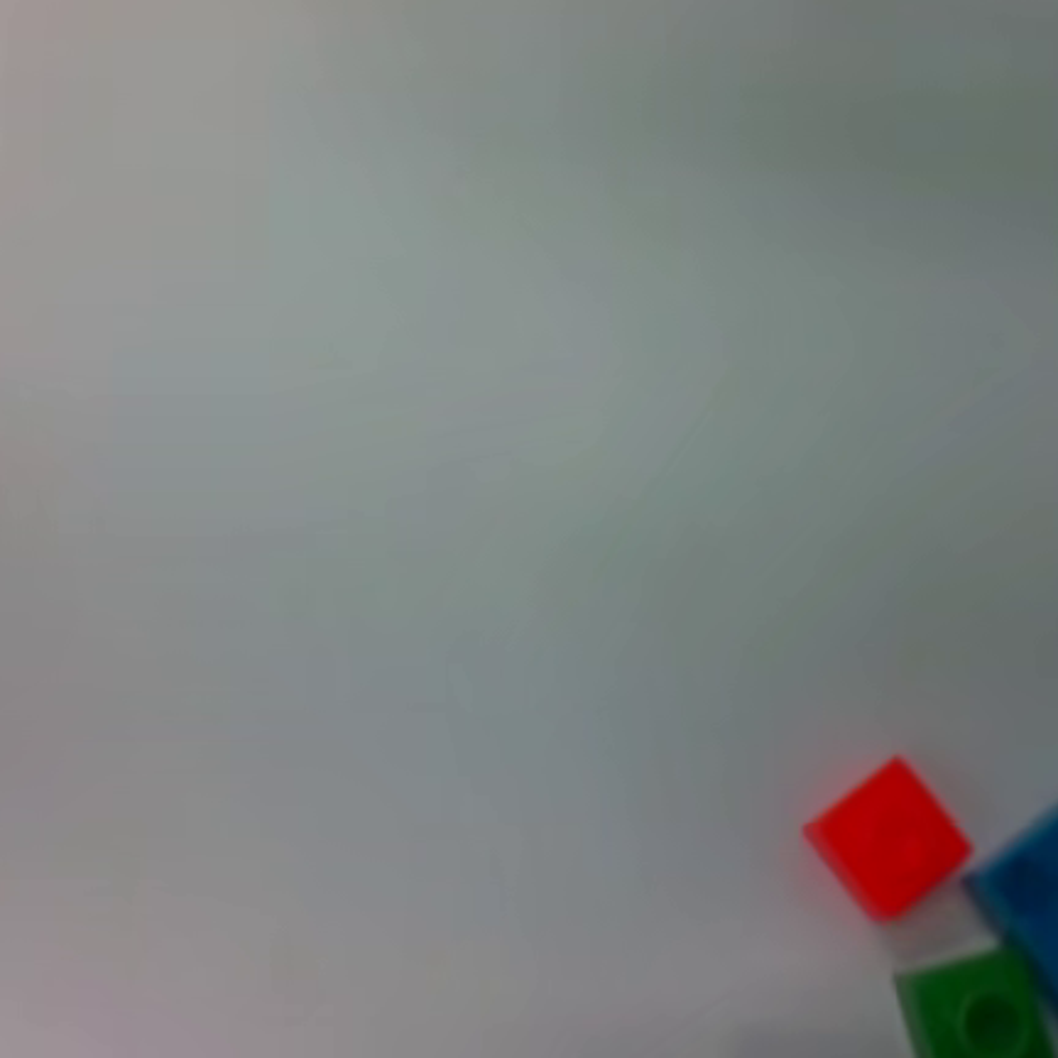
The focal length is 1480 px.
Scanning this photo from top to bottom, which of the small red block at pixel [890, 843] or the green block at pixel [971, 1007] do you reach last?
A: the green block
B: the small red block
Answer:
A: the green block
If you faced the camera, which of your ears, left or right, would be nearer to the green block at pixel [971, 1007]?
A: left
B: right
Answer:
A: left
